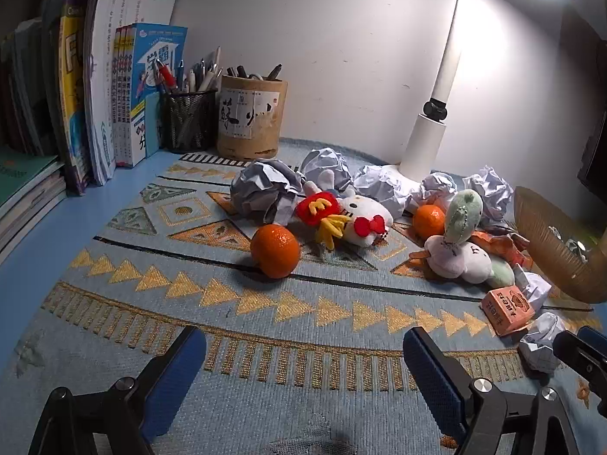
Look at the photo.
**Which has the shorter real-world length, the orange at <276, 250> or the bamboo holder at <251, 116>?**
the orange

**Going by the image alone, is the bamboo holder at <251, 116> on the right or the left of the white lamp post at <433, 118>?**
left

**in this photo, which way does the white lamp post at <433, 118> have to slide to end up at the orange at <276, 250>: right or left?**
left

